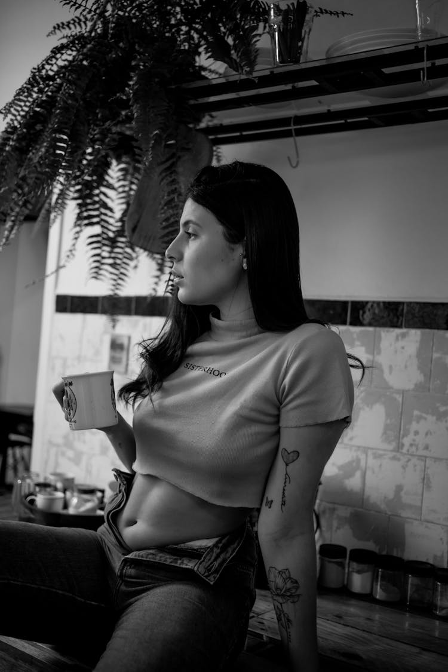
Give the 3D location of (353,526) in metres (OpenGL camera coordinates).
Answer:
(0.41, -0.60, -2.01)

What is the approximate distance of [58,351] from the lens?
287cm

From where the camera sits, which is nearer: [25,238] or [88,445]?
[88,445]

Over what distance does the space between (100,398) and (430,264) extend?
1170mm

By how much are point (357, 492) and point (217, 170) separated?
1209mm

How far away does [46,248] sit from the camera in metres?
5.22

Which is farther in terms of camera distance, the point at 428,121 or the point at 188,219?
the point at 428,121

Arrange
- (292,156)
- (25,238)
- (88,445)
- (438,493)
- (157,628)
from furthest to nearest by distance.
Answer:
(25,238) > (88,445) > (292,156) > (438,493) > (157,628)

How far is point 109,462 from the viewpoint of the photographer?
262 cm

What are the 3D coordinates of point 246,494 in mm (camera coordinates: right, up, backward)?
(38, -268, -1085)

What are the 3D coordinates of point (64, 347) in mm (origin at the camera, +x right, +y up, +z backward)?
(-705, -50, -2848)

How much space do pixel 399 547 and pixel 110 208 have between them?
51.5 inches

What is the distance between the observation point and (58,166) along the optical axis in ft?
5.49

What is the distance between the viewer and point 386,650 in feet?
4.84

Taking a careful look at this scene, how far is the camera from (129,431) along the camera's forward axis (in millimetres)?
1320

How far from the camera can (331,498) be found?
6.76 feet

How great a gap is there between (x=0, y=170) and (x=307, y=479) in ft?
4.15

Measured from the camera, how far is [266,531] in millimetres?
1053

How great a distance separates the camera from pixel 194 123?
5.98ft

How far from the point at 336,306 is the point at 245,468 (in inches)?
43.5

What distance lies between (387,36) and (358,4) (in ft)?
2.10

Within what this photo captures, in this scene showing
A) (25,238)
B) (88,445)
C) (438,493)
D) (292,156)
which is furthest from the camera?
(25,238)

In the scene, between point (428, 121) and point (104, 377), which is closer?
point (104, 377)
